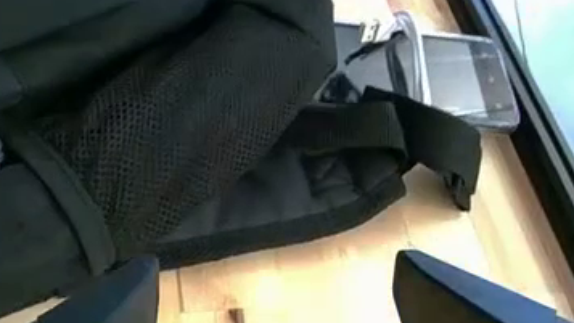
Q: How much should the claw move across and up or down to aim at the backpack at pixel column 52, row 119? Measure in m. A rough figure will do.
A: 0.08 m left and 0.01 m up.
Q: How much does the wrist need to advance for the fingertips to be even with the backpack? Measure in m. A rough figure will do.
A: 0.09 m.
